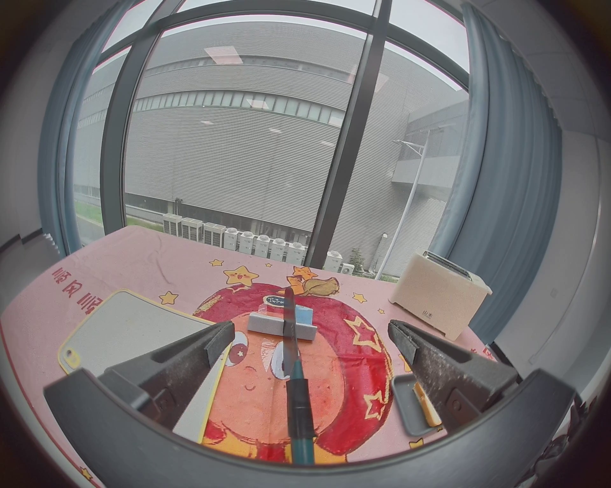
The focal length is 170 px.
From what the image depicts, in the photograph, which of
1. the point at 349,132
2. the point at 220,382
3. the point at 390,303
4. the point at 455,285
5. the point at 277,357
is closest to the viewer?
the point at 220,382

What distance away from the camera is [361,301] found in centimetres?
42.2

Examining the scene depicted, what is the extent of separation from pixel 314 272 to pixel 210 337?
0.447 metres

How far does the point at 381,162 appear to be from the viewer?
69.2 cm

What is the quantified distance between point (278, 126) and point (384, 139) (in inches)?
19.09

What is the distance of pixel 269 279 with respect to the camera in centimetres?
42.2

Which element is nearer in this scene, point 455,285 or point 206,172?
point 455,285

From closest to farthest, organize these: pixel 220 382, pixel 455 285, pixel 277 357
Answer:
pixel 220 382, pixel 277 357, pixel 455 285

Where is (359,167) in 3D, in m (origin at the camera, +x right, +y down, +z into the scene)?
(0.244, -0.368, 0.704)

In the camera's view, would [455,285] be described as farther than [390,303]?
No

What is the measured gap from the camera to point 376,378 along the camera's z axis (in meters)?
0.223

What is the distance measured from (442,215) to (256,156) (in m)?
0.970

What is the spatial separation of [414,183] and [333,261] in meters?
0.584

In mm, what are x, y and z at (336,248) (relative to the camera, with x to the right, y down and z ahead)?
(153, 4, 847)

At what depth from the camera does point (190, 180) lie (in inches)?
27.95

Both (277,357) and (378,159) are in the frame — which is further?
(378,159)

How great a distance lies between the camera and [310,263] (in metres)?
0.830

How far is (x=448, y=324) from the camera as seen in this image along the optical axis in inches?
12.98

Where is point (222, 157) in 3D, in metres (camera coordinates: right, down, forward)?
(-0.391, -0.422, 0.676)

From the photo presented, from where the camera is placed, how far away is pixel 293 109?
23.65 inches

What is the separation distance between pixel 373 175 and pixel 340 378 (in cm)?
77.9

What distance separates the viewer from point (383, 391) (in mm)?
200

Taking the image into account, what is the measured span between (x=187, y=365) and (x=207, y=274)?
0.365 metres
